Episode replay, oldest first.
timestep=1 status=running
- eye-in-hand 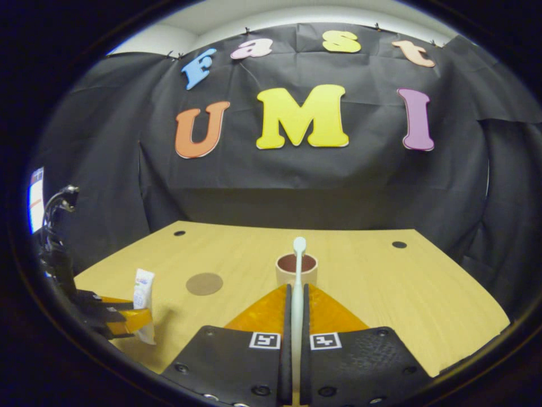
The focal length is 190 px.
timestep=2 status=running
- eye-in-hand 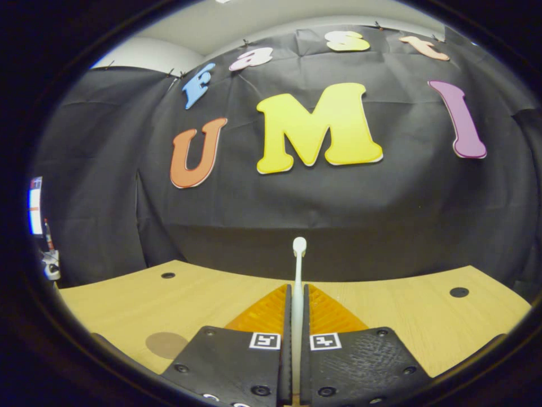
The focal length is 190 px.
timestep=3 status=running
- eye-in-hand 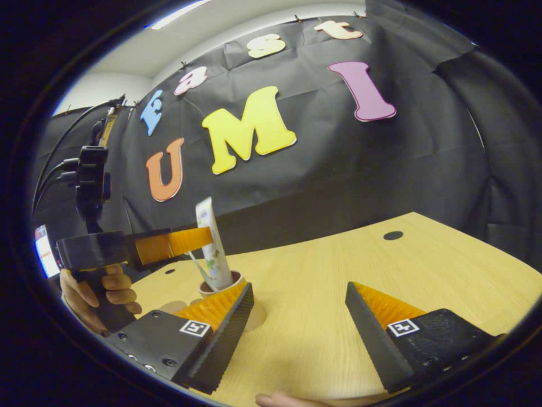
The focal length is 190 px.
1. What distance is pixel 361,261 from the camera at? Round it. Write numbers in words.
thirty-two centimetres
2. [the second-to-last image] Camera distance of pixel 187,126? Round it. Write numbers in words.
sixty-nine centimetres
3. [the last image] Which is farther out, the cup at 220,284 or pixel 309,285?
pixel 309,285
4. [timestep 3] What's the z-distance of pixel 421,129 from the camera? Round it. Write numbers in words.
thirty-seven centimetres
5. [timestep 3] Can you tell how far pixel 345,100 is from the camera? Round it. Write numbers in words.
forty-five centimetres
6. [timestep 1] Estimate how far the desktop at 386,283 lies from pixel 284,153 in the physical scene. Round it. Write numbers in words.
fifty-eight centimetres
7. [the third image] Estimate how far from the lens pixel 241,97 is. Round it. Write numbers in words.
sixty-one centimetres
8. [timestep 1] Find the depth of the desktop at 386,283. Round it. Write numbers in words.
thirty centimetres
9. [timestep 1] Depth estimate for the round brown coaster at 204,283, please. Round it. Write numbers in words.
thirty-six centimetres
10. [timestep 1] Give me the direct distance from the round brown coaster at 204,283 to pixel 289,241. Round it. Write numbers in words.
thirty-two centimetres
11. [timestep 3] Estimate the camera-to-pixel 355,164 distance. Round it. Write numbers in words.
forty-eight centimetres
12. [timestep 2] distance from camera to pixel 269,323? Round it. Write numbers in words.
seven centimetres
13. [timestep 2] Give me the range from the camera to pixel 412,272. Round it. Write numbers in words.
thirty-three centimetres
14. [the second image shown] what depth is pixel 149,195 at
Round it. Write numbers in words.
seventy-two centimetres
